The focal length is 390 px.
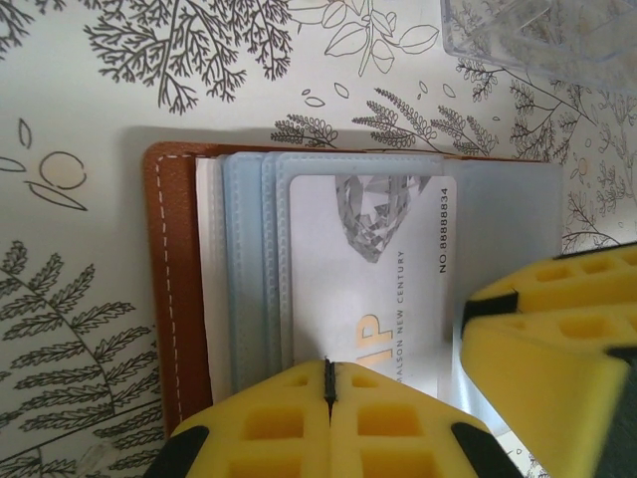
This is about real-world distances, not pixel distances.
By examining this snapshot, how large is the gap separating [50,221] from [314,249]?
5.3cm

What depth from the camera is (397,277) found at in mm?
104

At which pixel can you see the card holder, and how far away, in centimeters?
[171,299], 8.3 centimeters

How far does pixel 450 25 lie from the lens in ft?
0.439

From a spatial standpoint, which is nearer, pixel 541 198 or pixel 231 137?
pixel 231 137

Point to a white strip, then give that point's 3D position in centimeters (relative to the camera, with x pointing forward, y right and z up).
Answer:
[211,289], at (8.5, -2.4, -1.1)

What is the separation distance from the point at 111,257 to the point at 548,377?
96 millimetres

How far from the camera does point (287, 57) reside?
0.100m

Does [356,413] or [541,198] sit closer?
[356,413]

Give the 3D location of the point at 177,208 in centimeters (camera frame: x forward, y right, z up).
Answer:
(8.2, -3.1, 0.7)

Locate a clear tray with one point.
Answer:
(537, 40)

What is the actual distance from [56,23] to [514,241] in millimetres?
146

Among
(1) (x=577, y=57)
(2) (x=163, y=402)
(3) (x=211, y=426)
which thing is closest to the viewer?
(3) (x=211, y=426)

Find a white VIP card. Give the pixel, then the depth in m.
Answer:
(373, 269), 0.100 m

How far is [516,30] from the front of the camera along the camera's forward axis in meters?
0.157

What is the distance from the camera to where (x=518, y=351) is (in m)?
0.091

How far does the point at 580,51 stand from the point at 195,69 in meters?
0.193

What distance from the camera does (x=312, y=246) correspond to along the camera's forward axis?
9.1 centimetres

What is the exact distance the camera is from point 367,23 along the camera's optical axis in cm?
11.4

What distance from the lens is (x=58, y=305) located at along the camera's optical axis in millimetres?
74

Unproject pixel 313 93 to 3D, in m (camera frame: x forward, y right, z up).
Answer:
(0.104, -0.002, 0.040)
